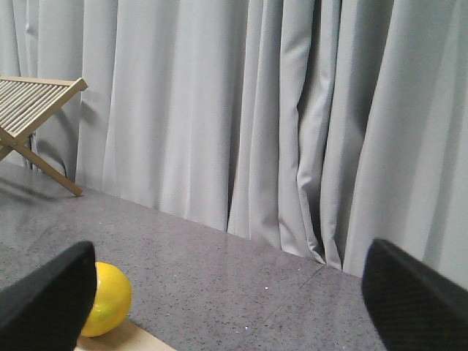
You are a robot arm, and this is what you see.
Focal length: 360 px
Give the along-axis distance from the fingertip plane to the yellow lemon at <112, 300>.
16.0 cm
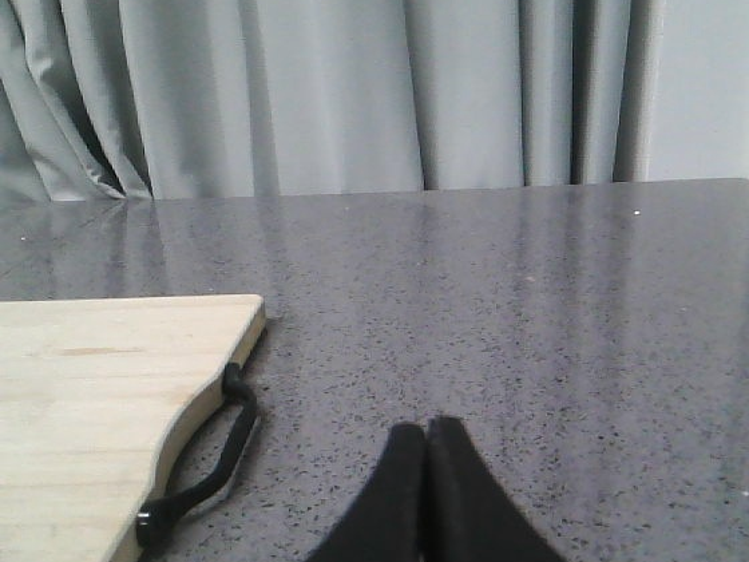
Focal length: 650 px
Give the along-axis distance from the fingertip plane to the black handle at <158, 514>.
9.0 cm
